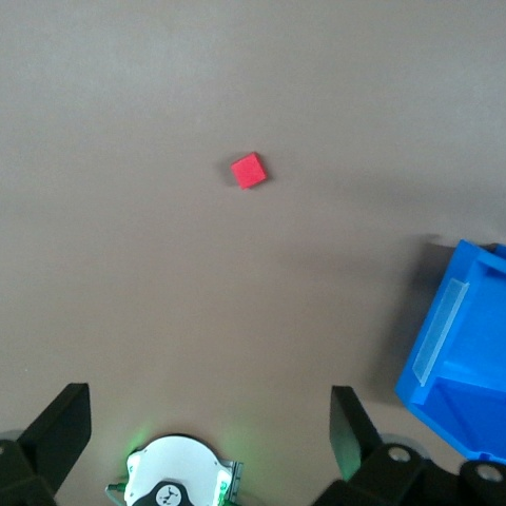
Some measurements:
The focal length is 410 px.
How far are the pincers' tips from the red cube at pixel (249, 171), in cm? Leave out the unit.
40.3

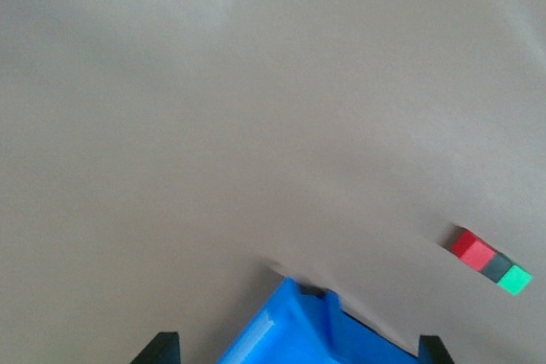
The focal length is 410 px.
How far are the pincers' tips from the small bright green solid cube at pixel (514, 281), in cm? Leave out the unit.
44.0

